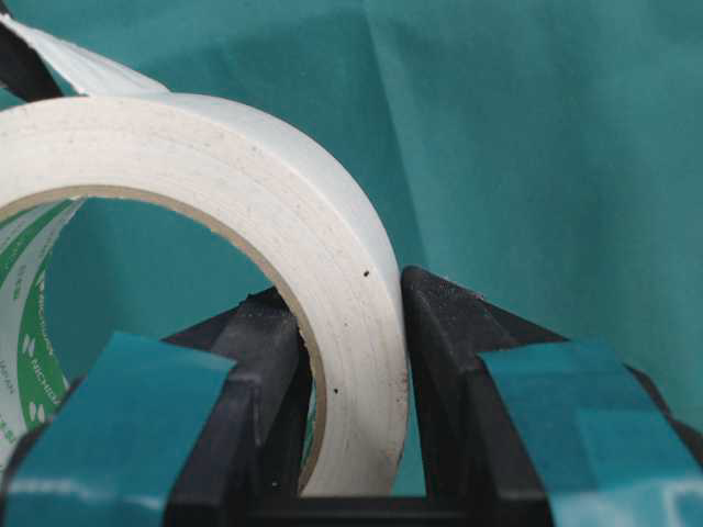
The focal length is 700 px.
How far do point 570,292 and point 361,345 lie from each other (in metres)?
0.235

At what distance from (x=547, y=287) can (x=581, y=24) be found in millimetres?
124

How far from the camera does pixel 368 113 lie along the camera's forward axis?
0.331 metres

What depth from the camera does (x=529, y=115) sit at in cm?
32.8

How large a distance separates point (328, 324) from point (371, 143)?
224mm

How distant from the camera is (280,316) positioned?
0.379 feet

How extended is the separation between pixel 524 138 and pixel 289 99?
0.112 metres

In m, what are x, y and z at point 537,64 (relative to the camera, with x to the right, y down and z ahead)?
(0.093, -0.091, 0.327)

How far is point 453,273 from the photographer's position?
0.331 m

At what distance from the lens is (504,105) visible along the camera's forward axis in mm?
328

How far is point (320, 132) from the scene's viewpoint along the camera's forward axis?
332 millimetres

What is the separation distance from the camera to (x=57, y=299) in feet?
1.110

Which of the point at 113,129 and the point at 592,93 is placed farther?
the point at 592,93

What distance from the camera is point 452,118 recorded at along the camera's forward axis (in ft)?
1.080

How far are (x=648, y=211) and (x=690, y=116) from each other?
0.157ft

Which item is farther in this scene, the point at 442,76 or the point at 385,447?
the point at 442,76

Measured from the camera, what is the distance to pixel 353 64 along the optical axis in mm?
330

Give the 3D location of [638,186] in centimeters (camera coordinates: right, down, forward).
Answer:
(14.0, -3.4, 32.6)

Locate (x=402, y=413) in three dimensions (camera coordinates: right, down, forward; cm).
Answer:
(1.1, 2.7, 12.3)

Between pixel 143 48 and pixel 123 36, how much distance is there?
1.1 centimetres

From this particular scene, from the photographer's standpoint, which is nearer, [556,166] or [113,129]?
[113,129]
